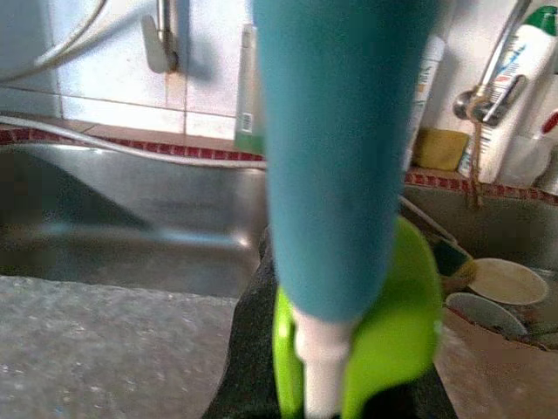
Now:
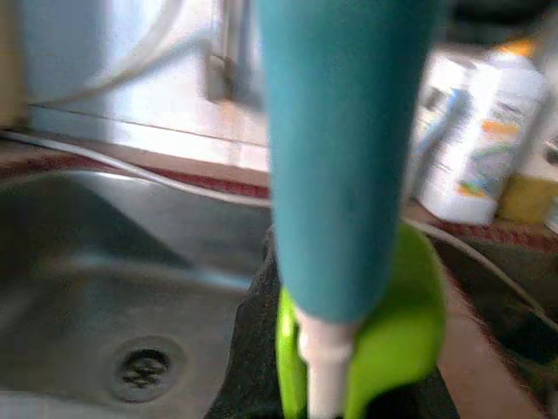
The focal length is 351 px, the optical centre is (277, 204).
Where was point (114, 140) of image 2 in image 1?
[64, 114]
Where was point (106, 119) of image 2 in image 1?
[54, 94]
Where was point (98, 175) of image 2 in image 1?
[54, 147]
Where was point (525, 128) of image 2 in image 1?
[431, 86]
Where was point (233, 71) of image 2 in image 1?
[174, 43]
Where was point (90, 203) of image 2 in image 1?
[48, 174]
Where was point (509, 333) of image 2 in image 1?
hidden
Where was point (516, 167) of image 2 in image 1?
[426, 120]
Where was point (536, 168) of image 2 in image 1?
[446, 122]
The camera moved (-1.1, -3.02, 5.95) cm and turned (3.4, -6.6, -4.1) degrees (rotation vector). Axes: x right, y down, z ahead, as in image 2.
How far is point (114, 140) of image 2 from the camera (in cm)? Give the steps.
Same point in image 1: (64, 114)
Lens distortion: small
With the camera's turn undone = (64, 114) rotated by (-3.4, 6.6, 4.1) degrees = (124, 128)
Shift in y = 128 - 140 = -12 px
Pixels from centre = 128 - 204 = -76 px
Depth = (focal length · move down - pixels from centre · move ahead) / shift = (351 · (-3.02) - (-76) · 5.95) / (-12) = (-1060.02 - (-452.2)) / (-12) = -607.82 / (-12) = 50.7 cm
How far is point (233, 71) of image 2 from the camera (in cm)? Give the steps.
Same point in image 1: (174, 43)
Lens distortion: small
With the camera's turn undone = (174, 43) rotated by (-3.4, 6.6, 4.1) degrees = (229, 66)
Shift in y = 66 - 71 = -5 px, too small to triangulate
Estimated depth ≈ 45.9 cm
